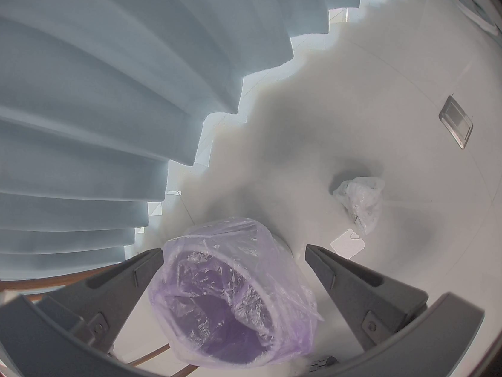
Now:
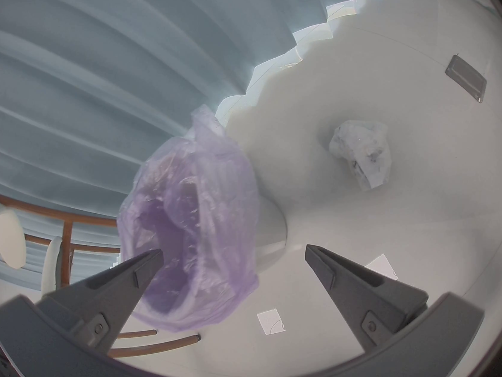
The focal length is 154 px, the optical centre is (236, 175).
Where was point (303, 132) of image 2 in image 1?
[305, 169]
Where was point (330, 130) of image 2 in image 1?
[332, 170]
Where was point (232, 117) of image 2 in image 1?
[221, 137]
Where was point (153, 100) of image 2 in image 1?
[131, 137]
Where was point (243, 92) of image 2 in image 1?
[233, 111]
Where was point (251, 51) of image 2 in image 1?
[242, 61]
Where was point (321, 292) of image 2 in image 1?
[322, 301]
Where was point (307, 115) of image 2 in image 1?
[308, 149]
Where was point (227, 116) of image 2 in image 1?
[214, 133]
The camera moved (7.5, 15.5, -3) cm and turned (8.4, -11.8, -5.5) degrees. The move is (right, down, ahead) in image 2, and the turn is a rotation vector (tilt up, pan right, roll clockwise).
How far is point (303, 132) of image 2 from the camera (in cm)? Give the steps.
Match in image 1: (305, 169)
Lens distortion: too large to triangulate
Depth by eye ≈ 34.0 cm
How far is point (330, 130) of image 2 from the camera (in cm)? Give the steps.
Match in image 1: (332, 170)
Lens distortion: too large to triangulate
Depth by eye ≈ 29.8 cm
